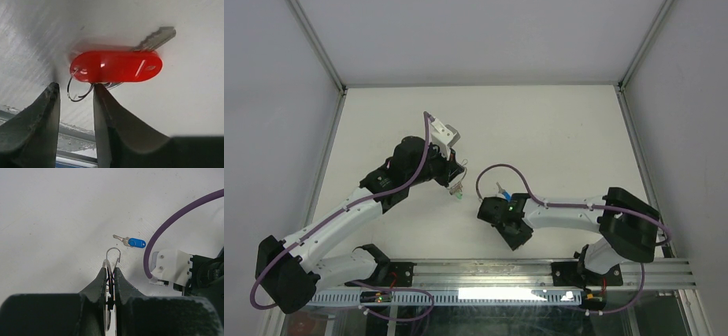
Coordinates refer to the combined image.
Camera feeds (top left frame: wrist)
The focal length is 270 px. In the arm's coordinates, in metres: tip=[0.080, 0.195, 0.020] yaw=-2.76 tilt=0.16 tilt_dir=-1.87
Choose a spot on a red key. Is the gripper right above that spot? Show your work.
Red key: pixel (116, 66)
Where the gripper would land: (76, 83)
Error right in the picture ≈ 0.020 m
Error up in the picture ≈ 0.018 m
Picture right, in the arm's axes = (cos(yaw), sin(yaw)) = (cos(-2.76), sin(-2.76)) = (-0.928, -0.372)
Picture up, in the arm's axes = (-sin(yaw), cos(yaw)) = (0.372, -0.928)
Move = error right × picture right + error up × picture up = 0.020 × (-0.928, -0.372) + 0.018 × (0.372, -0.928) = (-0.012, -0.024) m
Goal = tip + move = (0.080, 0.195) + (-0.012, -0.024) = (0.068, 0.171) m
Length of the move = √((-0.012)² + (-0.024)²) = 0.027 m
Lined up (within 0.02 m)? 0.027 ≥ 0.02, so no
